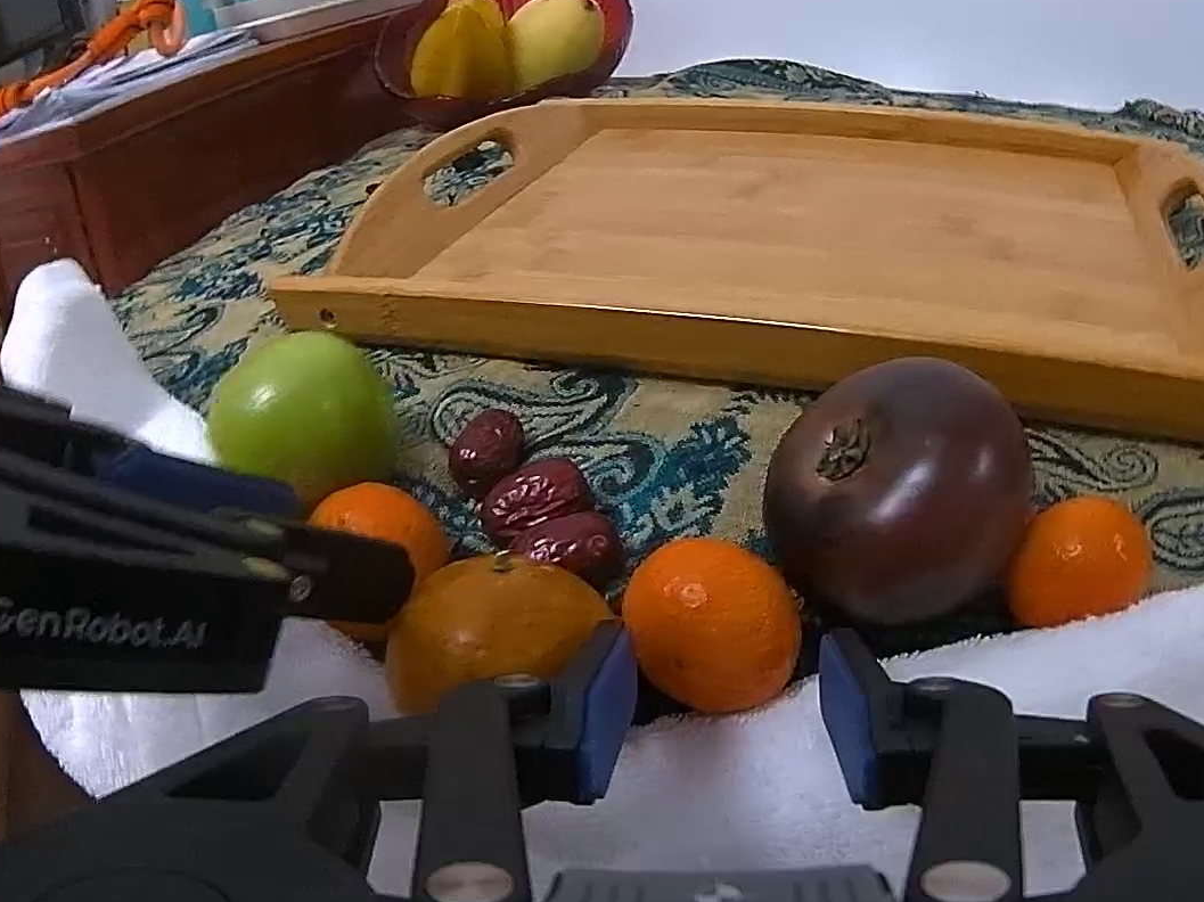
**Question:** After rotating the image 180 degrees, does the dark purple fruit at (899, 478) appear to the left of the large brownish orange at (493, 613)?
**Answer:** yes

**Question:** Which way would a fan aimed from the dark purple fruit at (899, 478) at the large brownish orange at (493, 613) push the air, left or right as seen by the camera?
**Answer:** left

